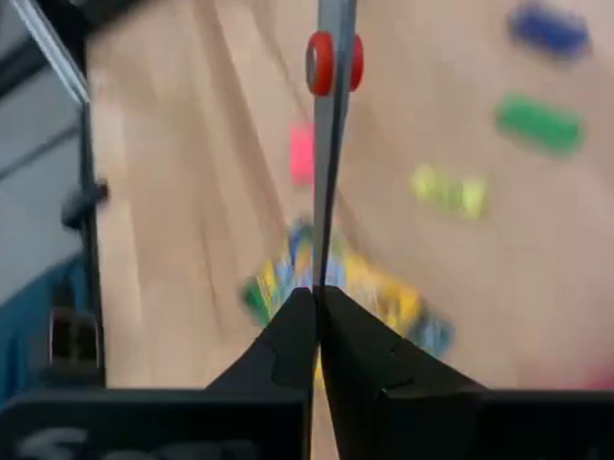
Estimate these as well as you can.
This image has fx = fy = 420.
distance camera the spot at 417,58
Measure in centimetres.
Approximately 32.9 centimetres.
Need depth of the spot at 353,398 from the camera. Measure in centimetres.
7.2 centimetres from the camera.
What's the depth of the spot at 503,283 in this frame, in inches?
Roughly 9.8 inches from the viewpoint.
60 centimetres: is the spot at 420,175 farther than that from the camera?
nope
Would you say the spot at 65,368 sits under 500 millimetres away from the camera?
yep
